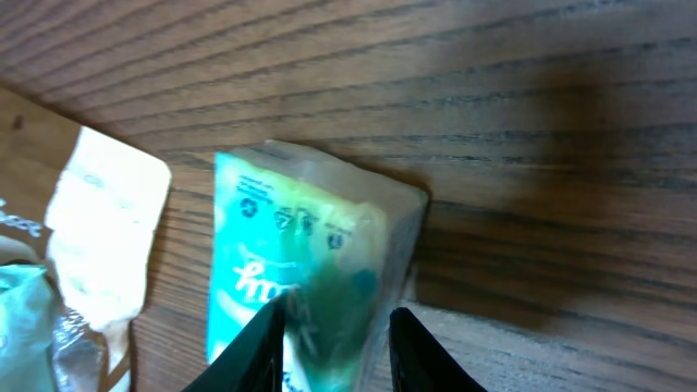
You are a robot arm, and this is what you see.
I'm the arm. In my wrist camera, how far is the packet seen at [318, 219] above or below where I'm pointing? Measure in mm. Use a full sentence.
The vertical component of the packet seen at [318, 219]'s offset from the gripper axis, in the wrist image, is 34 mm up.
The packet seen at [318, 219], left or right of the fingertips, and how much? Measure in mm. Use a full sentence.
Measured left/right from the fingertips, the packet seen at [318, 219] sits 6 mm left.
